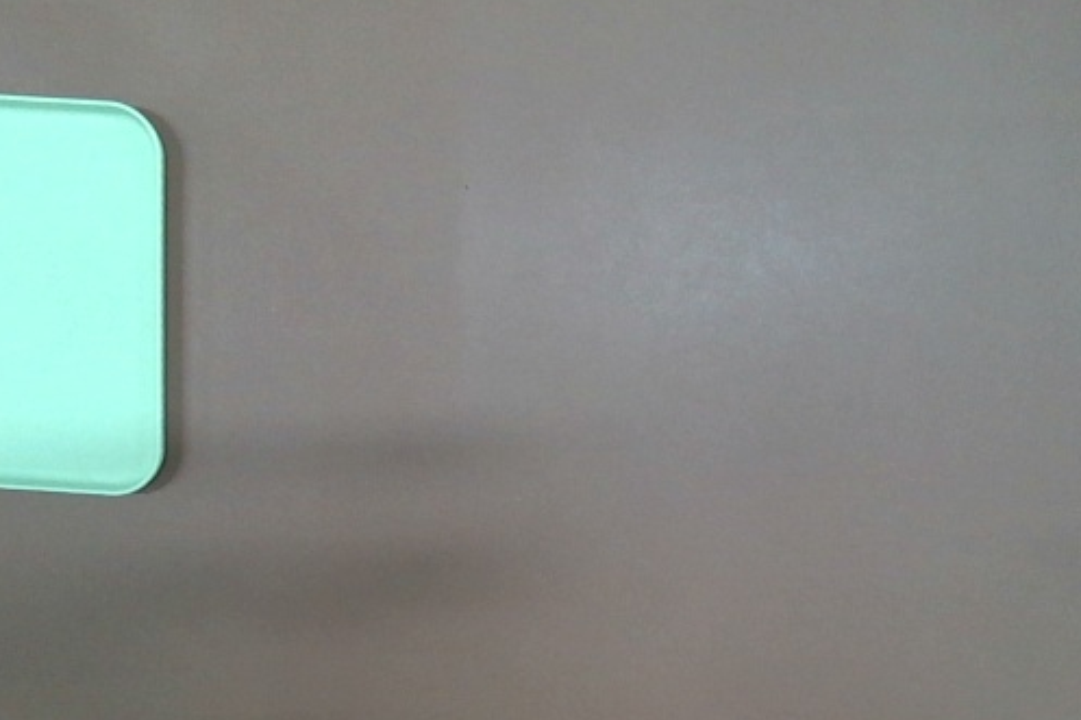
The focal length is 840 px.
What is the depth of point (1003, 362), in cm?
57.3
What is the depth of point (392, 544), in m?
0.603
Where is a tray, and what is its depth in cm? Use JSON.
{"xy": [1, 216], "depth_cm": 57.0}
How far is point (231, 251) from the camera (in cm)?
57.4
